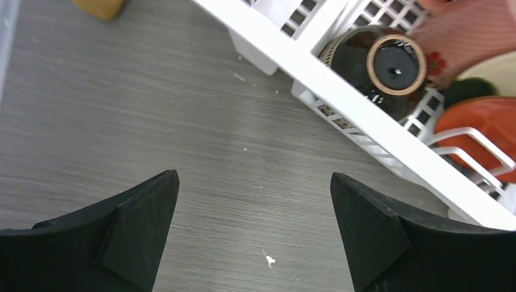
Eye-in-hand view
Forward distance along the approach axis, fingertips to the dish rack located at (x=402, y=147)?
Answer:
Still 1.4 centimeters.
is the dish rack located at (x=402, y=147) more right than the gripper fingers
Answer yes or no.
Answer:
Yes.
